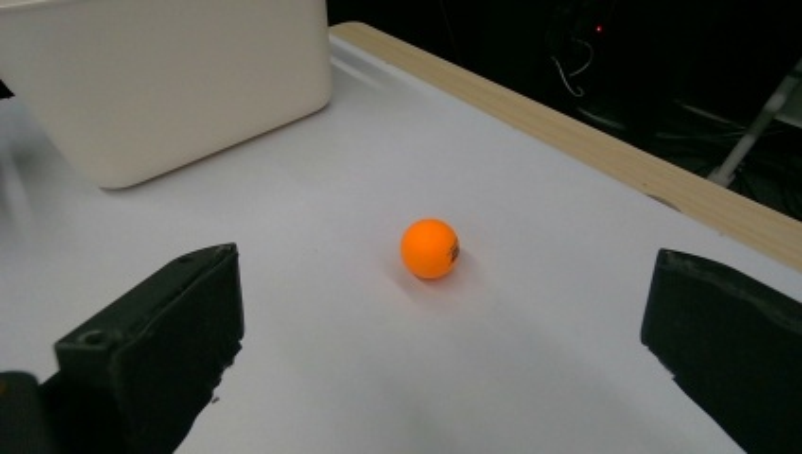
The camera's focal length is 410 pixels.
Is the orange ball @ (432, 248) small enough across to fit a 2.4 cm opening? Reply YES or NO.
Answer:
NO.
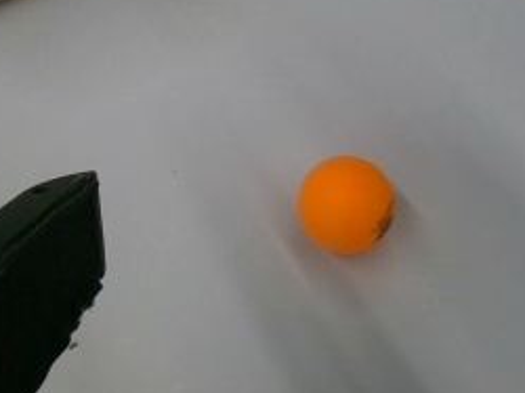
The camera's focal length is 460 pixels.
Is the ball @ (347, 204) small enough across to fit a 1.6 cm opening? Reply YES or NO.
Answer:
NO.
